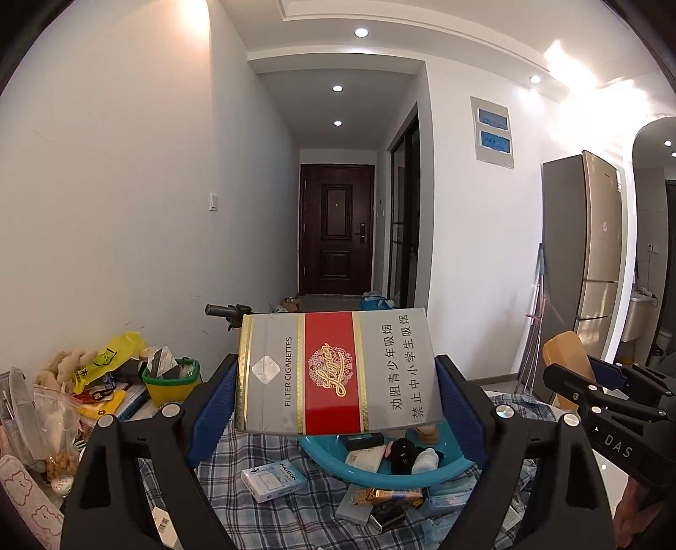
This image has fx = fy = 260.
Please tell me the depth of the point at [325, 170] as seen from the camera.
=> approximately 3.98 m
does the white box at [273, 481] exceed 0.6 m in distance from the camera
Answer yes or no.
=> no
what is distance of the point at [178, 222] to the camera
=> approximately 0.94 m
What distance separates the point at [501, 245] from the camera?
=> approximately 1.51 m
Could you tell me how far apart the white box at [273, 481] and the point at [479, 114] really are?
=> approximately 2.08 m
Tell me which of the point at [145, 171] and the point at [479, 114] is more distant from the lens.
=> the point at [479, 114]
